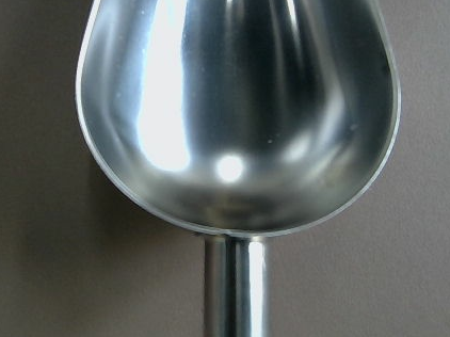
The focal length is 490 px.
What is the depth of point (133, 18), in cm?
15.4
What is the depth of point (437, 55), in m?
0.193
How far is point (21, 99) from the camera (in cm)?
18.8
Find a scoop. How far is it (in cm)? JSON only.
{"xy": [239, 86], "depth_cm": 15.9}
